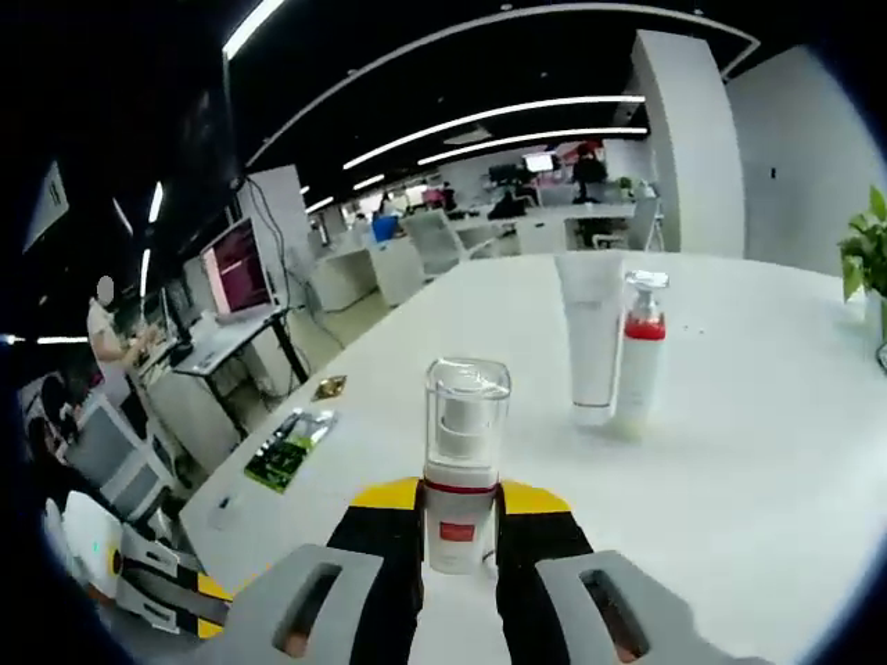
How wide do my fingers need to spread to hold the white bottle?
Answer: approximately 2.6cm
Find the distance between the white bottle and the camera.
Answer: approximately 9.5cm
